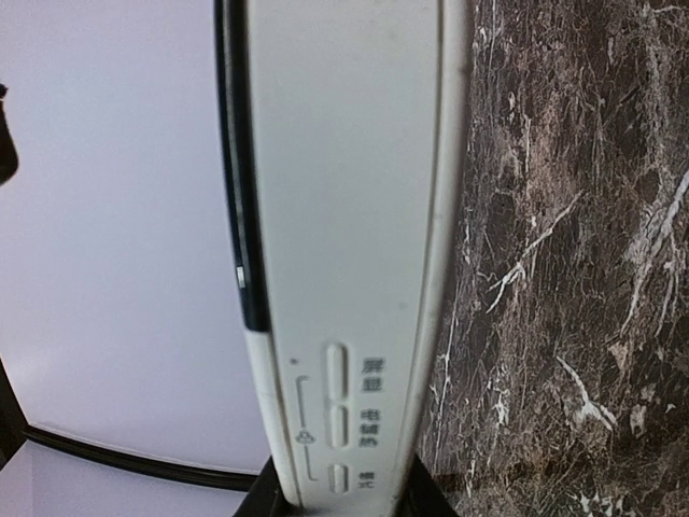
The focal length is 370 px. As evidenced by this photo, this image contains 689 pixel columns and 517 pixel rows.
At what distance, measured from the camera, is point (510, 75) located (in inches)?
10.49

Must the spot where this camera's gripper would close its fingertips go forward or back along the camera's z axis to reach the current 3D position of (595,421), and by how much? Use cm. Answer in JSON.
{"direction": "forward", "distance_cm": 6.4}

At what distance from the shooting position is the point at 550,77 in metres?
0.21

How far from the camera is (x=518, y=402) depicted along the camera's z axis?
0.822 feet

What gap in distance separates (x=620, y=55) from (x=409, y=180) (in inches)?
7.89

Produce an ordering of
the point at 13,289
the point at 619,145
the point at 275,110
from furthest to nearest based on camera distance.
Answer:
1. the point at 13,289
2. the point at 619,145
3. the point at 275,110

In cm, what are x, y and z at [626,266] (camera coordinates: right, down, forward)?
(14.8, 0.3, 14.8)

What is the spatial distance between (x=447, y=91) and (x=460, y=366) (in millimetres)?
403

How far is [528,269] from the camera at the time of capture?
25.4cm

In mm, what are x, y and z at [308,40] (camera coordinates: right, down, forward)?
(-2, -20, 30)

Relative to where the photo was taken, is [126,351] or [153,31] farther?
[126,351]

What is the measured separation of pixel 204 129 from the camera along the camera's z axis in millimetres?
477

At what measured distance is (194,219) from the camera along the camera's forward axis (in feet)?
1.69

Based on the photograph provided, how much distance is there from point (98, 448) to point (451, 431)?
774 mm

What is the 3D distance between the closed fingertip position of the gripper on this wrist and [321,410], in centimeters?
5.5

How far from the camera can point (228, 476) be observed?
25.83 inches

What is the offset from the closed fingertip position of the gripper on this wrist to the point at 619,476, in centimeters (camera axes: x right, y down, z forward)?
(14.2, 5.6, 3.3)

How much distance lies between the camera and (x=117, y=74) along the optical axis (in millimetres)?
448

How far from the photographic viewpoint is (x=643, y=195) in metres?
0.13

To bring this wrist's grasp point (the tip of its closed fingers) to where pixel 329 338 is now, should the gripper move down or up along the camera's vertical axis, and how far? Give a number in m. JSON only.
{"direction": "up", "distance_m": 0.045}

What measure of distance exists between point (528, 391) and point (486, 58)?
0.31 m

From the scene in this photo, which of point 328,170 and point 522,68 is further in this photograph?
point 522,68

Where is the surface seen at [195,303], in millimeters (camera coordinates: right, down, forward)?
(-221, 68, 553)

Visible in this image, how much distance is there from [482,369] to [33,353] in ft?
2.74

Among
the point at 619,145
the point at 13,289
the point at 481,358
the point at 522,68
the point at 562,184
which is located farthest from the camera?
the point at 13,289

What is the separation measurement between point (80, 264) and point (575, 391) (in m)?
0.69
